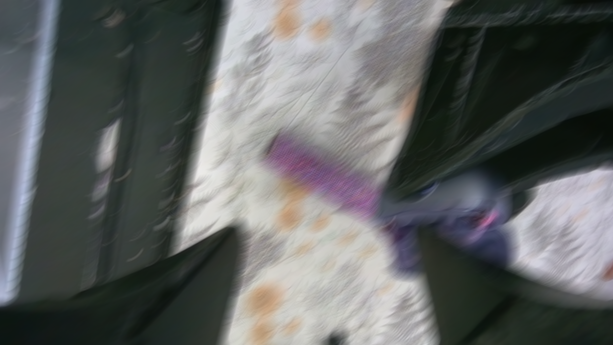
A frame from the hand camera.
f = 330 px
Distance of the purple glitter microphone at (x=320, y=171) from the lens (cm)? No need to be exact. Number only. 36
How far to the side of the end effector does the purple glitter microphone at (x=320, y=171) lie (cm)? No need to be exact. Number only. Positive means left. 1
